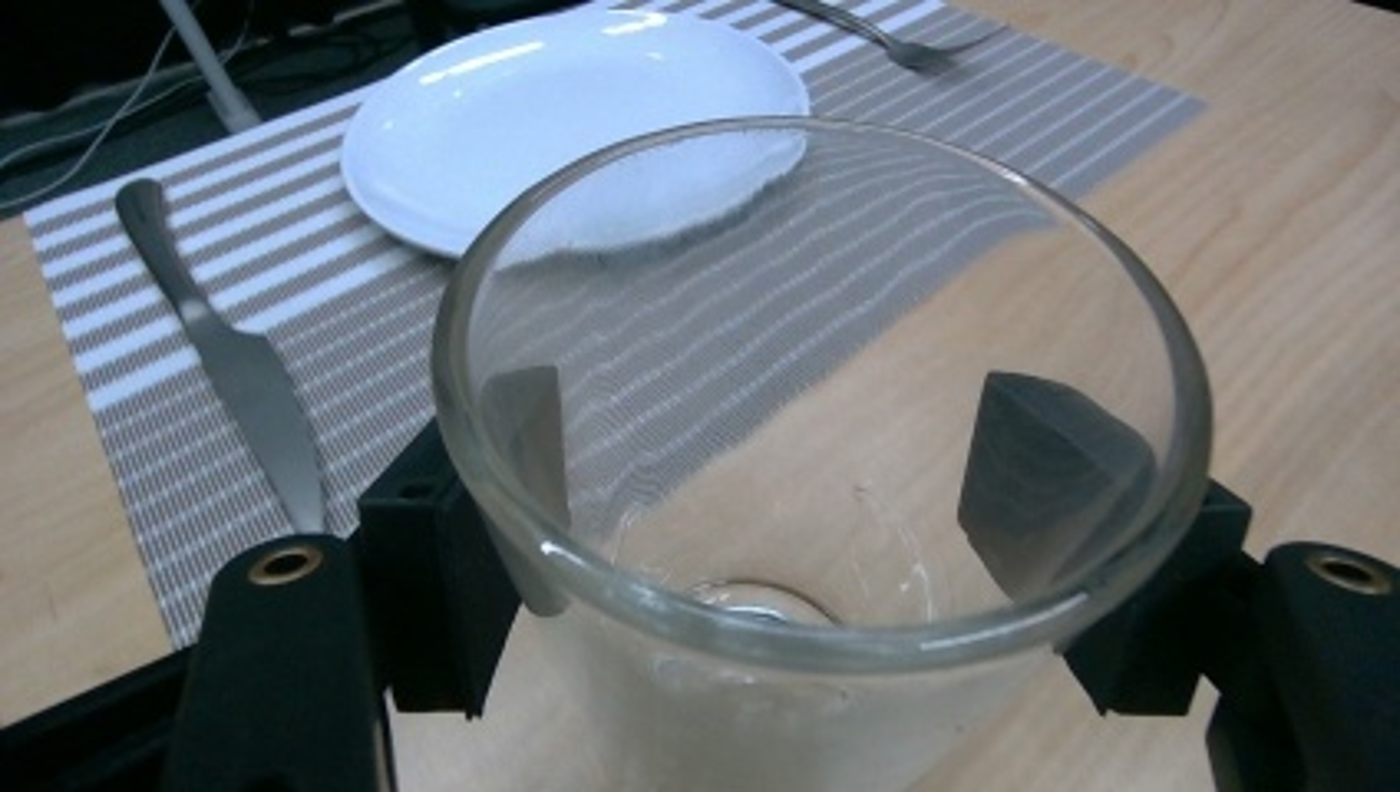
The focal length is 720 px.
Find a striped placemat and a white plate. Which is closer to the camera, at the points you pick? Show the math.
Striped placemat: pixel (308, 275), depth ≈ 28.1 cm
White plate: pixel (553, 87), depth ≈ 34.4 cm
Compare the depths: 28.1 < 34.4
Closer: striped placemat
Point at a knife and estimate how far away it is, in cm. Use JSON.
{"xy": [245, 371], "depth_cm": 24.6}
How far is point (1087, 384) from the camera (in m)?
0.085
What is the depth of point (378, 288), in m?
0.274
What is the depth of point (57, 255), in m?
0.296
